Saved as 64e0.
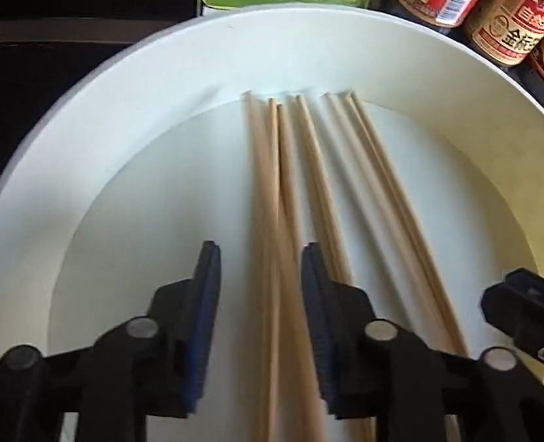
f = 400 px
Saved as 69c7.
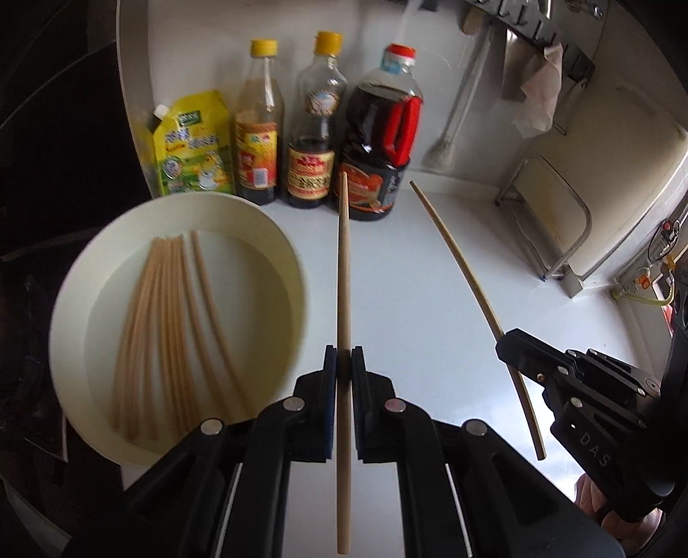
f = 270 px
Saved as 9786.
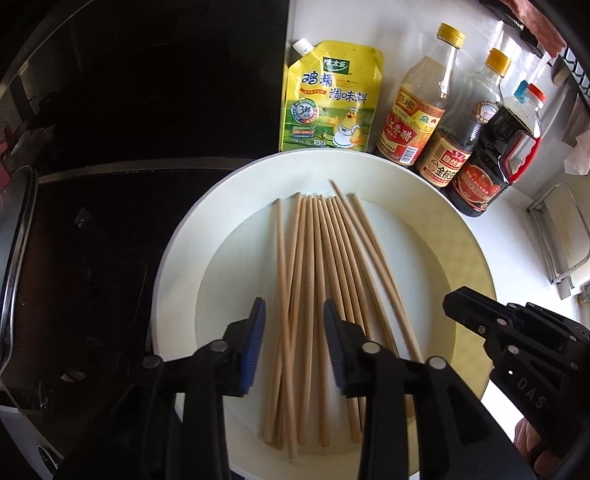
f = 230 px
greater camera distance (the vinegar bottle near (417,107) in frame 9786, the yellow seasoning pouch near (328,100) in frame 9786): yellow seasoning pouch
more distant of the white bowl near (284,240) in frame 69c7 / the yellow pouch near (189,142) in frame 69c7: yellow pouch
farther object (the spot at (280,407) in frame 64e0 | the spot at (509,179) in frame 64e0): spot at (509,179) in frame 64e0
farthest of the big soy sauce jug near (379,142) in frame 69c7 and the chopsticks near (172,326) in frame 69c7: big soy sauce jug
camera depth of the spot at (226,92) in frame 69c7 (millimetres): 269
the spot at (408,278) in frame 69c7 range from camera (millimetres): 346
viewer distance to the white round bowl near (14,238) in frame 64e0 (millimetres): 123
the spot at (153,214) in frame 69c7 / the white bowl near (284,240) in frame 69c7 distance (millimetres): 183
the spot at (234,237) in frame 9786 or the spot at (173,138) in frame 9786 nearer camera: spot at (234,237) in frame 9786
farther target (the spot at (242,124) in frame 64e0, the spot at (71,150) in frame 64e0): spot at (242,124) in frame 64e0
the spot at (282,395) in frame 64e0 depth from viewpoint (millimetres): 162
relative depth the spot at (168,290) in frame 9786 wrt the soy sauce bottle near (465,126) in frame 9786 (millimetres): -63
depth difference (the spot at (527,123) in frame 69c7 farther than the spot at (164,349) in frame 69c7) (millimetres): 68
